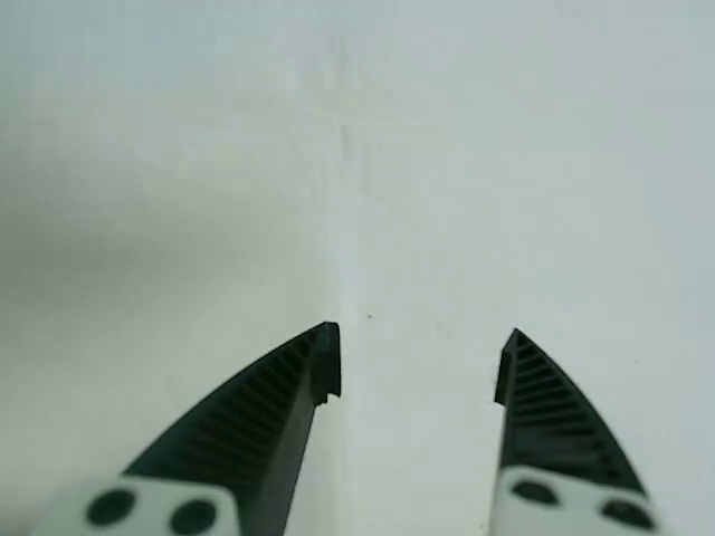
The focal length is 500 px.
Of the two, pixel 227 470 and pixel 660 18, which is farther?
pixel 660 18

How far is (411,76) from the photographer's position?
0.230m

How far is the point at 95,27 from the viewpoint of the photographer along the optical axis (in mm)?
209

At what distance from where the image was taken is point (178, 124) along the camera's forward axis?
21.4 cm

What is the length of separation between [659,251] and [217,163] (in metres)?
0.215

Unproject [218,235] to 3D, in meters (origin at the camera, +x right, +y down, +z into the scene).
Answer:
(-0.064, -0.014, 0.217)

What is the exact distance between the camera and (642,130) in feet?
0.816

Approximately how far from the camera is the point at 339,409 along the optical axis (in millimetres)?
225

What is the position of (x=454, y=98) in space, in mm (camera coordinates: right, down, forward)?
(40, -79, 234)

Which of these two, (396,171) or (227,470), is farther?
(396,171)

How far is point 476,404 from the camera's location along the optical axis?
0.771ft

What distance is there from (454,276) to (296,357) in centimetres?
12.9

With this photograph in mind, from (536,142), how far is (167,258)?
0.578 feet

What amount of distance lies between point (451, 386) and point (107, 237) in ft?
0.536

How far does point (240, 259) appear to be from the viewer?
218 mm

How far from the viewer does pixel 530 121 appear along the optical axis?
0.786 feet

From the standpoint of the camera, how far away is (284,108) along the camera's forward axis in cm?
22.1

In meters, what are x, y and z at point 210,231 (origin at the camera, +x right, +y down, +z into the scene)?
(-0.068, -0.016, 0.216)

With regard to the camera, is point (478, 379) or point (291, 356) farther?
point (478, 379)

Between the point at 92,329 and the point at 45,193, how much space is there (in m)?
0.059

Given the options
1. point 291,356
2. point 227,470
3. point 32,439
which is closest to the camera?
point 227,470

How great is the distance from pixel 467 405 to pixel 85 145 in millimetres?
201

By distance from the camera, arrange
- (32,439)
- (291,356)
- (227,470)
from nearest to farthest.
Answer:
1. (227,470)
2. (291,356)
3. (32,439)
